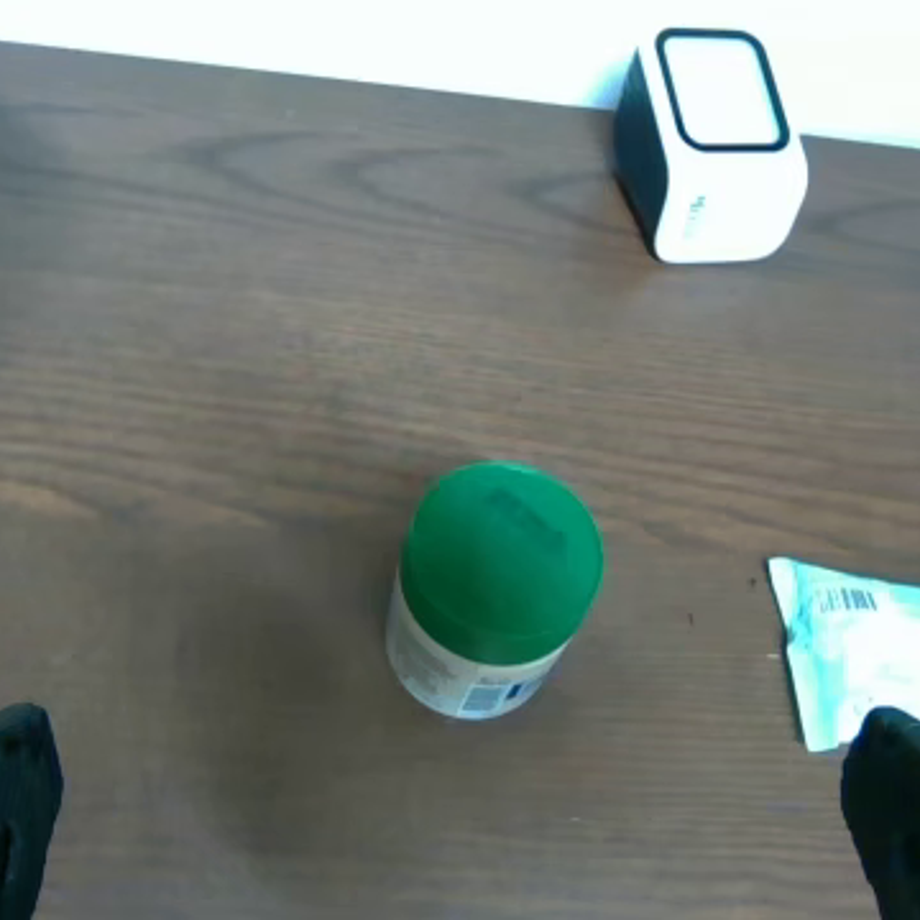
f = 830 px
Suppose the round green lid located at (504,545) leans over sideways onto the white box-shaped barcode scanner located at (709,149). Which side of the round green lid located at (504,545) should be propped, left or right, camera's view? right
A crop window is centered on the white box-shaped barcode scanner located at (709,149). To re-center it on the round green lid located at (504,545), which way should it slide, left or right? left
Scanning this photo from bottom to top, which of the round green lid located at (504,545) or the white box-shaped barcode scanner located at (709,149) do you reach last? the white box-shaped barcode scanner
